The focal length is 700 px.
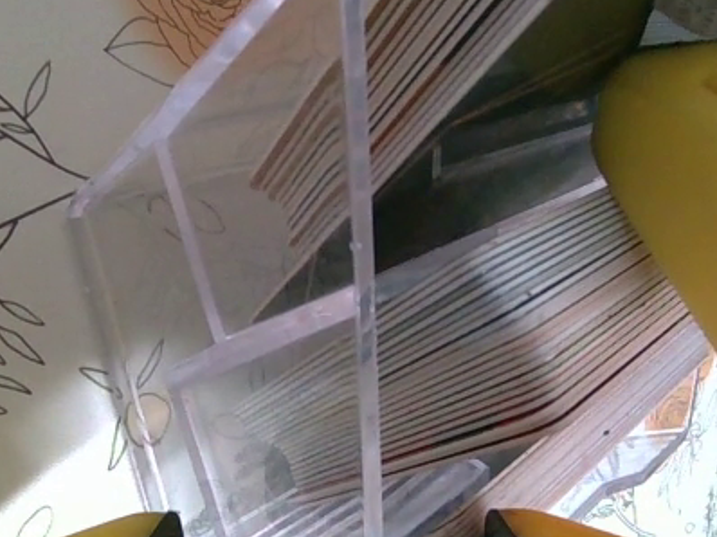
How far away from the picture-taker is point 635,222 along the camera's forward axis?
0.265ft

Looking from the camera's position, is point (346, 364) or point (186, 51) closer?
point (346, 364)

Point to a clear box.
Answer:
(355,125)

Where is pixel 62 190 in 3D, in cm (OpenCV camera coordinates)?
(-4.4, -1.2, 10.2)

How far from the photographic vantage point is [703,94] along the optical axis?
0.065m

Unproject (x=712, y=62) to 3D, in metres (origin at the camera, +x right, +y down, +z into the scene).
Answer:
(0.033, -0.019, 0.067)

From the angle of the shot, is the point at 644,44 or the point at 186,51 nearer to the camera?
the point at 644,44

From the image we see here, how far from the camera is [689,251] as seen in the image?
0.239 feet

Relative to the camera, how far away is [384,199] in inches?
2.99

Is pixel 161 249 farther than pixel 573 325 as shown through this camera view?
Yes

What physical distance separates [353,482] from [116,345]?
0.047 m

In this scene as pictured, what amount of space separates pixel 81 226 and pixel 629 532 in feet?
0.724

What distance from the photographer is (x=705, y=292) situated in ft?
0.239

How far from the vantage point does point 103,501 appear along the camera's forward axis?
10.8 centimetres

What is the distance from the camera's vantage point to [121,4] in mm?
108

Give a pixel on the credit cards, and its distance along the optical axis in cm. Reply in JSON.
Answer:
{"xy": [490, 377], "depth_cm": 7.8}

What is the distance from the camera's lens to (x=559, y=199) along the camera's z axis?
82mm
